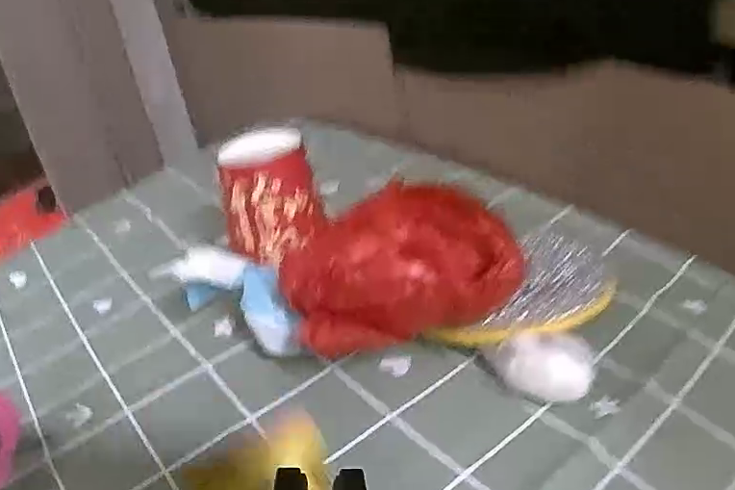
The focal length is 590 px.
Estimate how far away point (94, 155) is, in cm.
84.6
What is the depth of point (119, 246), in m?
0.435
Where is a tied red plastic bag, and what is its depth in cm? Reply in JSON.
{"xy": [418, 258], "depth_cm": 23.7}
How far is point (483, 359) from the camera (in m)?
0.281
